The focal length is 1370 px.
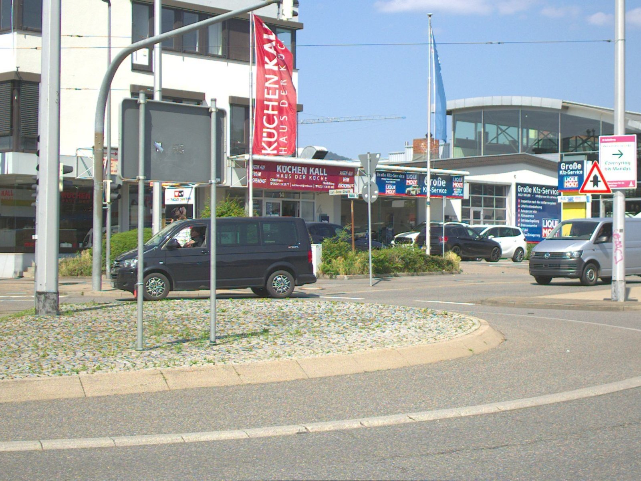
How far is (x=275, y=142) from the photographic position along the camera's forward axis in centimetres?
4294

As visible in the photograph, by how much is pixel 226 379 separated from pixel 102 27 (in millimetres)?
39870

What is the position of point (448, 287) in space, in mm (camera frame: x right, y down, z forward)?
(3411, 1251, 36641)

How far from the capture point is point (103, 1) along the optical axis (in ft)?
167

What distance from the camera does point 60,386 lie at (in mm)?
11855

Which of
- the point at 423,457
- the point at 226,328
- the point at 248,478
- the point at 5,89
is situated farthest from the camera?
the point at 5,89

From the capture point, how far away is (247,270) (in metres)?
32.5

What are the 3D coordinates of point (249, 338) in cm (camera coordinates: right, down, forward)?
(-83, 114, 1607)

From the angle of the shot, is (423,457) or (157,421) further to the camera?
(157,421)

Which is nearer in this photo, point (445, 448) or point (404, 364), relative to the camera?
point (445, 448)

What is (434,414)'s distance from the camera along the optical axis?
36.2 ft

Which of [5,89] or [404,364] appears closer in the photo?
[404,364]

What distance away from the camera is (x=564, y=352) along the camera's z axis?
16.2 metres

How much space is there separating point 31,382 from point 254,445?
301 cm

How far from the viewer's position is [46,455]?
9168 millimetres

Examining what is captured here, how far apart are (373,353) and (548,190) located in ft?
188

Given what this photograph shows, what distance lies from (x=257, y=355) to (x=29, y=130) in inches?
1428

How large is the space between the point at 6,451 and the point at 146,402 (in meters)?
2.45

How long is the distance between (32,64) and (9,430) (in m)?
40.0

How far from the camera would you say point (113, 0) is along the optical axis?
51075mm

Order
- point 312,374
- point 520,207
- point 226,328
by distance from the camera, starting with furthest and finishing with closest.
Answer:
point 520,207 > point 226,328 > point 312,374

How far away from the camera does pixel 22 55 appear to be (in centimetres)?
4885

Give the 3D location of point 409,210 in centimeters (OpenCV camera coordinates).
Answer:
(434, -144, 6690)
